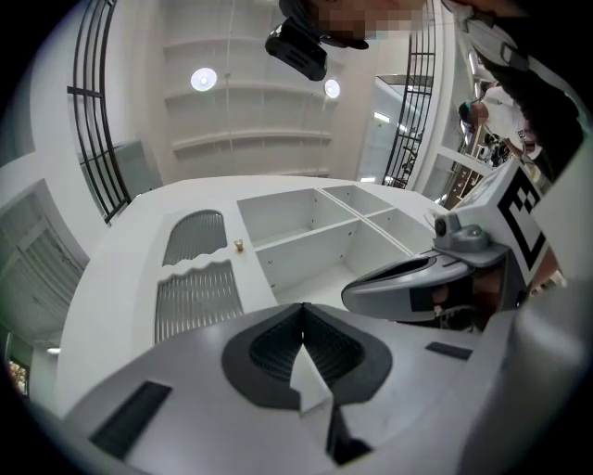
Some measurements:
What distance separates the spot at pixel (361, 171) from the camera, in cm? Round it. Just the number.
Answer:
502
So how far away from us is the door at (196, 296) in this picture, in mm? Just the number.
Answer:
225
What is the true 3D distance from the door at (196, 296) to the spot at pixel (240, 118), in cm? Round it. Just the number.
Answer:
469
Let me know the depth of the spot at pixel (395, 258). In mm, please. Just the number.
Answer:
399
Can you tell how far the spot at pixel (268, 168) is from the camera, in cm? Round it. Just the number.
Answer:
438
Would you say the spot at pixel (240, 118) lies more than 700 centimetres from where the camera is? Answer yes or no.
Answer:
no
